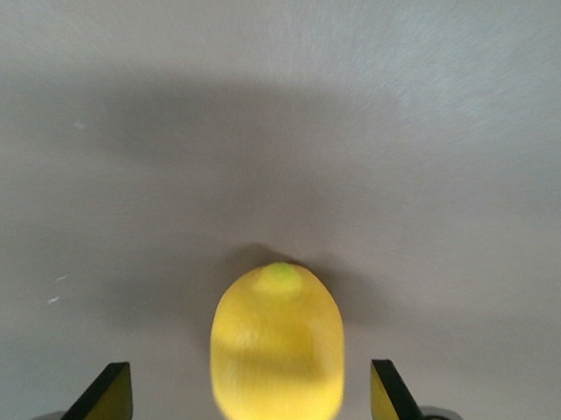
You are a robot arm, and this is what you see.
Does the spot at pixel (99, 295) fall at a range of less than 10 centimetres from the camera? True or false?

False.

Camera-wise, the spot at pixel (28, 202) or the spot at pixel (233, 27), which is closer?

spot at pixel (233, 27)

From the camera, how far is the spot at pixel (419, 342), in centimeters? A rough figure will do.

21

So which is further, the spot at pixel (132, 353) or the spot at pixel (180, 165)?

spot at pixel (132, 353)

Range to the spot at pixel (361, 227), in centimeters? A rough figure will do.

20

